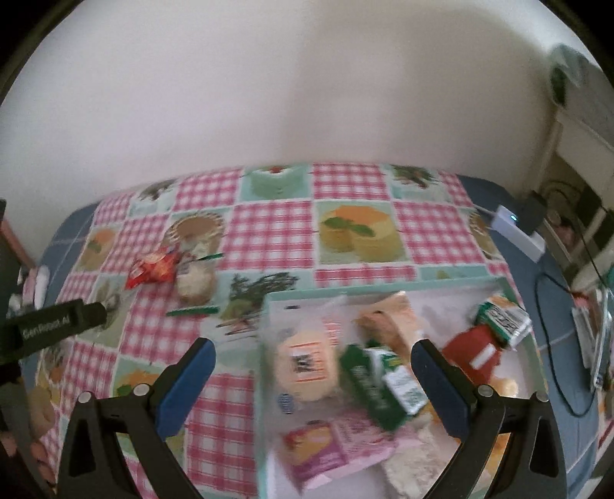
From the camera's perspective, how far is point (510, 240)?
0.969 feet

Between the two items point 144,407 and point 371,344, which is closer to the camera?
point 144,407

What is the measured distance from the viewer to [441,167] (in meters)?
0.401

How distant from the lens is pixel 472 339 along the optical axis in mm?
160

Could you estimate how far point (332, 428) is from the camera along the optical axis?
0.454 feet

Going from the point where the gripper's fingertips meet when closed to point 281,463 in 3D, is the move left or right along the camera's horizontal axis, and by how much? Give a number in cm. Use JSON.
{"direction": "left", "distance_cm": 2.4}

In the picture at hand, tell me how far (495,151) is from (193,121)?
24.59 inches

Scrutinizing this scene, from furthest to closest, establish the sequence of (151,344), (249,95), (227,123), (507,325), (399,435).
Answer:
(227,123)
(249,95)
(151,344)
(507,325)
(399,435)

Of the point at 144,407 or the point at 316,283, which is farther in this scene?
the point at 316,283

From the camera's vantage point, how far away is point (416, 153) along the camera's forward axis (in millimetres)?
385

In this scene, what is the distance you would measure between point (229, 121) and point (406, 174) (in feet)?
1.073

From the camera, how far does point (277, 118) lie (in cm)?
34.2

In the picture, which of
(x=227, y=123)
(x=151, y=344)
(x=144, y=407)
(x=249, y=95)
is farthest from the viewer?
(x=227, y=123)

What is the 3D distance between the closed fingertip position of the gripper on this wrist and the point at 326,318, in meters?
0.055

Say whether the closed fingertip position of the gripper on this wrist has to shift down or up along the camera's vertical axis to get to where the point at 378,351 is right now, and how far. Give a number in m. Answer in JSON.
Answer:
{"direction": "down", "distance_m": 0.023}

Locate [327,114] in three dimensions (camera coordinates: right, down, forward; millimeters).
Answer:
(27, -267, 339)

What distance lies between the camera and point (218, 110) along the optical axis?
0.321 m

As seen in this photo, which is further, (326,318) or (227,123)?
(227,123)

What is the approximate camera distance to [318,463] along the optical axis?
0.120 m

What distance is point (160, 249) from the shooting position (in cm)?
26.3

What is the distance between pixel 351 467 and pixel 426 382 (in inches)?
3.59

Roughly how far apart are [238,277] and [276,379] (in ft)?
0.452

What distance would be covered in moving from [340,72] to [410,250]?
30.6 centimetres

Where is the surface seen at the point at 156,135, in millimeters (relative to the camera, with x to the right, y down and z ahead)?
(-305, -267, 335)

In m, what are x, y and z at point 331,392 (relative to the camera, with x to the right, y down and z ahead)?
(0.015, 0.091, 0.160)

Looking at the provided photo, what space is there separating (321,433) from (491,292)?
0.254 meters

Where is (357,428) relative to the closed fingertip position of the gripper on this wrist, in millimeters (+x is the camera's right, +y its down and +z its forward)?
(30, 72, 5)
